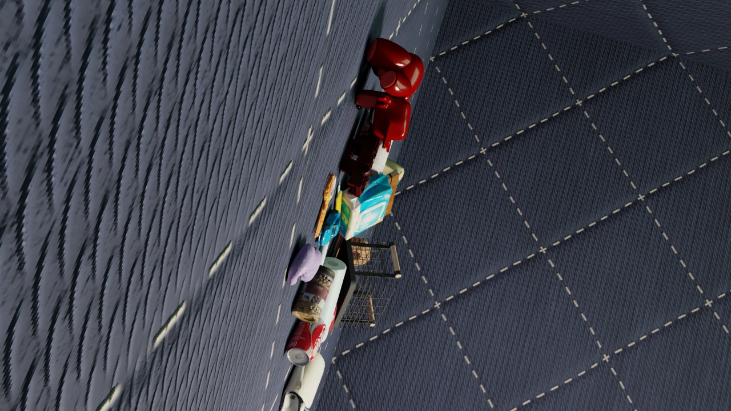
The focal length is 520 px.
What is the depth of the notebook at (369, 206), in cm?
136.8
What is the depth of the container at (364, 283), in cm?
139.4
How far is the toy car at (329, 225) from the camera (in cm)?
108.7
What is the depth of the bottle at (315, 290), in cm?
105.1
